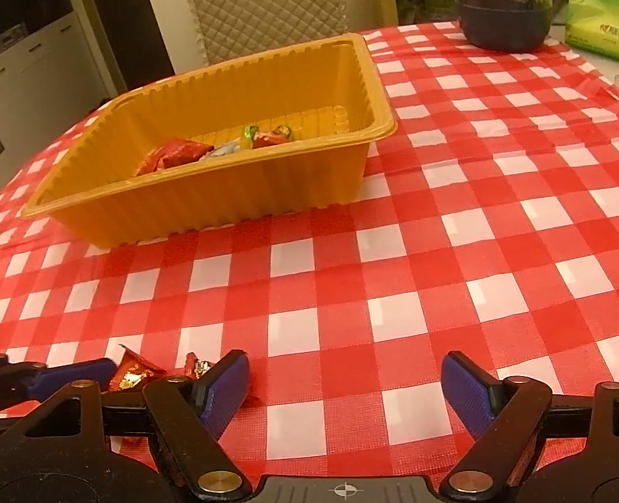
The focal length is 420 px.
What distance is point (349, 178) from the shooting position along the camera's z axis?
270 mm

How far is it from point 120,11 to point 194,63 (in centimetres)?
195.5

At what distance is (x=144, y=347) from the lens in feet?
0.80

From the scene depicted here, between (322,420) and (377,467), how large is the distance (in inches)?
1.37

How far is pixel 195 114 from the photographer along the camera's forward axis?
1.373 ft

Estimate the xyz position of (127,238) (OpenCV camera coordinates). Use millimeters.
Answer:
(-143, -11, 313)

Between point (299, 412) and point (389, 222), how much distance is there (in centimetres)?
13.6

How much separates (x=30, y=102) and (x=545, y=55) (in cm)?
267.3

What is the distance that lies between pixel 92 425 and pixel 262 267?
0.661 ft

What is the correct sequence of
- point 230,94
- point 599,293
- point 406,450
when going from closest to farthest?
point 406,450, point 599,293, point 230,94

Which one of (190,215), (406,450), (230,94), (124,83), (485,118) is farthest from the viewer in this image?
(124,83)

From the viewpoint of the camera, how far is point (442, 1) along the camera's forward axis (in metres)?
1.18

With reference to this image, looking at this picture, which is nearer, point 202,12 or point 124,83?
point 202,12

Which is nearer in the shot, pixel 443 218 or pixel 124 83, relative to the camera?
pixel 443 218

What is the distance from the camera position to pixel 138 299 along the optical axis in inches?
10.80

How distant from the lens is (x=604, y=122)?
11.64 inches

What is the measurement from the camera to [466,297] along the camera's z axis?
0.713 ft

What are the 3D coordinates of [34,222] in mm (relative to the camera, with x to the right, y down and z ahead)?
(-302, -32, 396)

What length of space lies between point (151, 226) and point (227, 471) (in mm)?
267

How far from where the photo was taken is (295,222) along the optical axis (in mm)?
292

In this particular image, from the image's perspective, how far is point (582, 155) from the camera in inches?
10.92

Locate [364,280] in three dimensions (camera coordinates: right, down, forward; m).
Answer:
(0.031, 0.017, 0.242)
